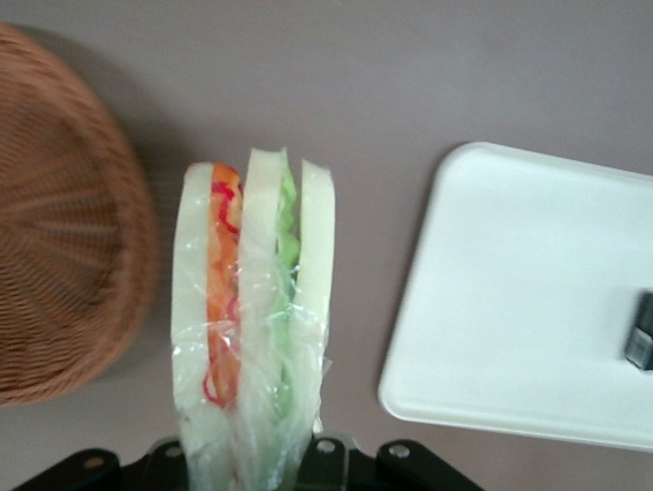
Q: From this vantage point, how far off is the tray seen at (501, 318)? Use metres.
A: around 0.404 m
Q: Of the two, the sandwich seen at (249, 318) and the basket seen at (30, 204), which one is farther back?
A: the basket
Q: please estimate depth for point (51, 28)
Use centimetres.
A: around 31.9 cm
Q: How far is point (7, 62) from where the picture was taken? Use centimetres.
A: around 29.7 cm
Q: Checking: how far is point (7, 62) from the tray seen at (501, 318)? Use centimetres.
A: around 43.1 cm
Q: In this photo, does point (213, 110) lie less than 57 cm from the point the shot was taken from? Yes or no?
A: yes
